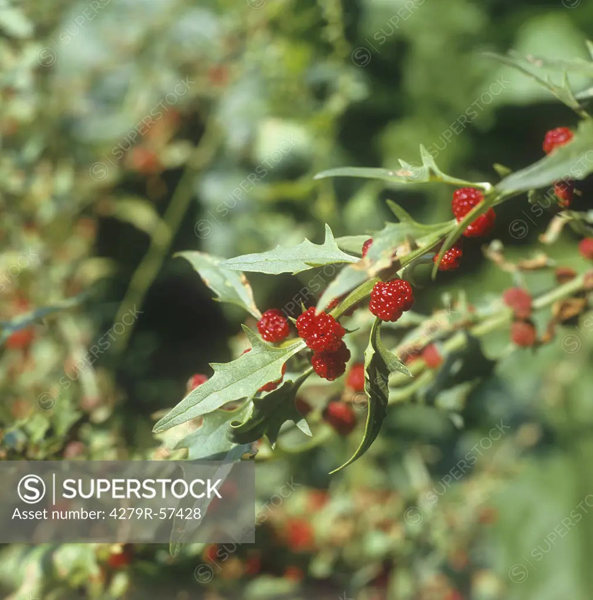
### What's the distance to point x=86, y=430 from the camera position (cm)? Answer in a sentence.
Measured from the camera, point x=86, y=430 is 43.9 cm away.

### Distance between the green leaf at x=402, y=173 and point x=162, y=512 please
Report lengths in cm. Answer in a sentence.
The vector from the green leaf at x=402, y=173 to point x=162, y=512 has a length of 16.1 cm.

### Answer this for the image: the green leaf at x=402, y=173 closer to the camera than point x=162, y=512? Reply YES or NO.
YES

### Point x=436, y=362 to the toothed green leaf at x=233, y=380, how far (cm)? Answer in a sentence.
The distance from point x=436, y=362 to the toothed green leaf at x=233, y=380 is 11.5 cm.

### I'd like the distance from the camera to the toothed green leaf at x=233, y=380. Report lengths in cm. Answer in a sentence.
From where the picture was taken, the toothed green leaf at x=233, y=380 is about 32.1 cm away.

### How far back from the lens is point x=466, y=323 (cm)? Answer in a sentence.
In camera coordinates, point x=466, y=323 has a depth of 41.4 cm.

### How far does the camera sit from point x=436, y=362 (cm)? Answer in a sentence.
Point x=436, y=362 has a depth from the camera of 41.0 cm.

